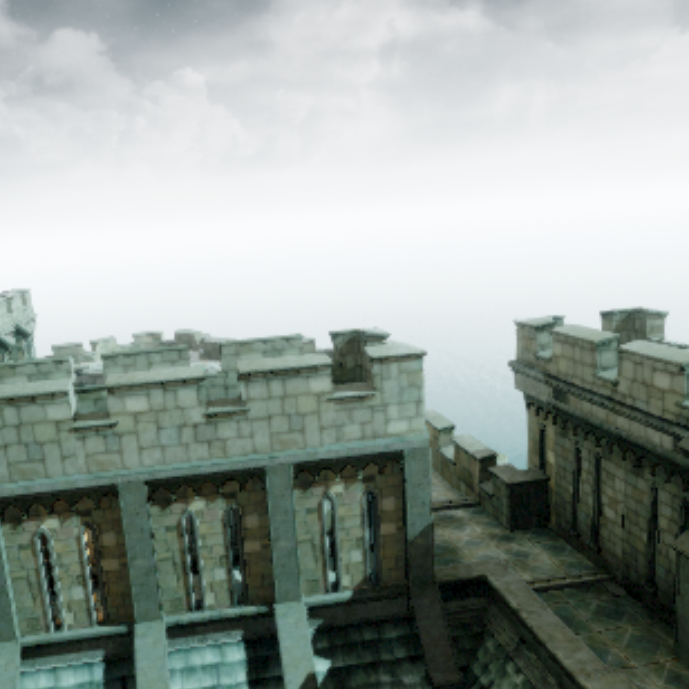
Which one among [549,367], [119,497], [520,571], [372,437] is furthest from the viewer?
[549,367]

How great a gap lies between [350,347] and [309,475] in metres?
4.28

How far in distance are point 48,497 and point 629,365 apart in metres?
13.1

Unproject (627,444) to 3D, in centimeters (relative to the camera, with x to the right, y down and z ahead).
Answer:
(646, 240, 1715)

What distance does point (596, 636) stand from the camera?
624 inches

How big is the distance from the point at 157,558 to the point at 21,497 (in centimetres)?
326

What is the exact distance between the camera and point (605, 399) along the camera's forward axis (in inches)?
681

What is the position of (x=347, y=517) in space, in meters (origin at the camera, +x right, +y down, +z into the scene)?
(0.03, 4.09, 16.43)

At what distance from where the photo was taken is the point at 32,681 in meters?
15.0

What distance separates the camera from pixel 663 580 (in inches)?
642

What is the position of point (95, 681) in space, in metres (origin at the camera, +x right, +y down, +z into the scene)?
(-5.62, 7.62, 15.16)

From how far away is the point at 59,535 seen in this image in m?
15.0

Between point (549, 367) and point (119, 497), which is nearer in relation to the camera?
point (119, 497)

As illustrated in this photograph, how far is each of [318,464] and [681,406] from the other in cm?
747

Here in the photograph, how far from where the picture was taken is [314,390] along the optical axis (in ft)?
51.1

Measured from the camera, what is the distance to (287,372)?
15374mm

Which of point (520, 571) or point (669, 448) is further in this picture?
point (520, 571)

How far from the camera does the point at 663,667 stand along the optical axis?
14707 mm

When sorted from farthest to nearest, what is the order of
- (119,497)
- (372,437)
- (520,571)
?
(520,571) > (372,437) > (119,497)

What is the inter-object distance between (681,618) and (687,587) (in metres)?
0.78

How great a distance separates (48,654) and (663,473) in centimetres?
1418

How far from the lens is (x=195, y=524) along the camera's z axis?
15.6 metres

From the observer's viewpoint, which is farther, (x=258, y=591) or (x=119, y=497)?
(x=258, y=591)
